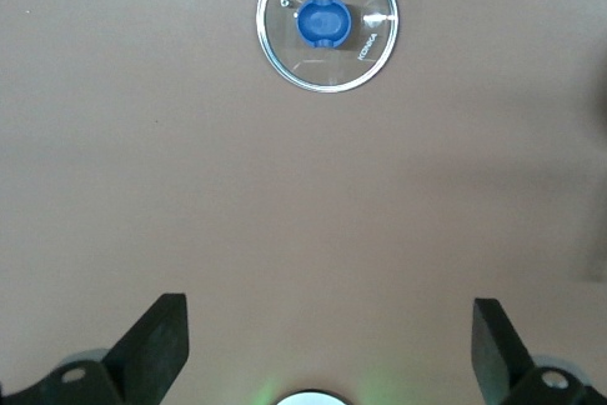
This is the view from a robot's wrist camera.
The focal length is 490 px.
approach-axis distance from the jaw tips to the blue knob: 392 mm
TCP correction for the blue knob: left: 33 mm and up: 168 mm
